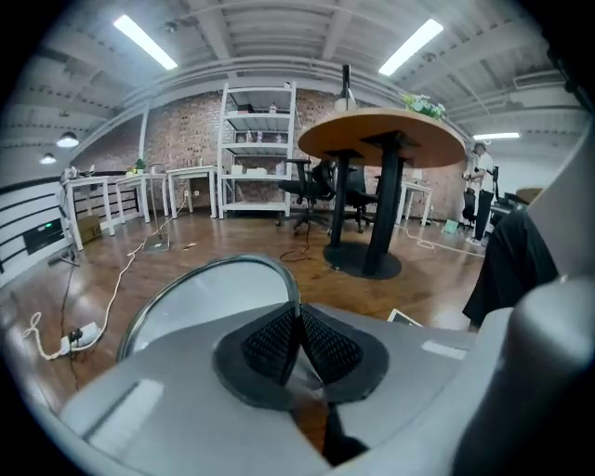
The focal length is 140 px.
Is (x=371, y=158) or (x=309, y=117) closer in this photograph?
(x=371, y=158)

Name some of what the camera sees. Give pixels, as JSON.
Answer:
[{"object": "pale rectangular patches", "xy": [446, 349]}]

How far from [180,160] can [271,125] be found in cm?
183.9

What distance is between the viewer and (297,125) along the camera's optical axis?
2.070 meters

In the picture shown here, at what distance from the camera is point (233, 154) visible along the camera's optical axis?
2.084 metres

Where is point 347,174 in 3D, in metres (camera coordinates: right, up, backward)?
(0.349, 0.425, -0.913)

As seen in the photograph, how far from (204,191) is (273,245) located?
216.0cm

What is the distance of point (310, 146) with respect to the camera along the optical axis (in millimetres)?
787

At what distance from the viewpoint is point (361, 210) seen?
1.771 meters

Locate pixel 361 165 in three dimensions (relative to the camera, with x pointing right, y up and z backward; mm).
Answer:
(581, 637, -1143)

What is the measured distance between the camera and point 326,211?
8.705 feet

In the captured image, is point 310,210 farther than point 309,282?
Yes

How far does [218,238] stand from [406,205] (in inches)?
139.13

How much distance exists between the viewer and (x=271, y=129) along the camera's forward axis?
200.7cm

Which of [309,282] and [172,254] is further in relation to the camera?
[172,254]

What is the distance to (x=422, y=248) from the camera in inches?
44.57

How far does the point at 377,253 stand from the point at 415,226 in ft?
7.303

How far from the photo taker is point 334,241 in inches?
41.64
